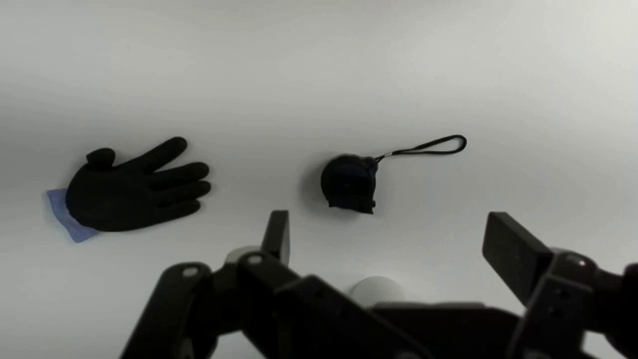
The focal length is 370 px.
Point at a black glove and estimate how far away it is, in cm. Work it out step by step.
Location: (122, 197)
Opposite edges: (65, 196), (206, 175)
Size in pixels = √((206 - 65)² + (196 - 175)²) = 143 px
Real size ≈ 15.6 cm
Depth = focal length · real size / size in pixels = 370 · 15.6 / 143 = 40.4 cm
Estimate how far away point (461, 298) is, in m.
0.46
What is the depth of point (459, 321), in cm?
9.1
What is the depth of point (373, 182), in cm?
39.4
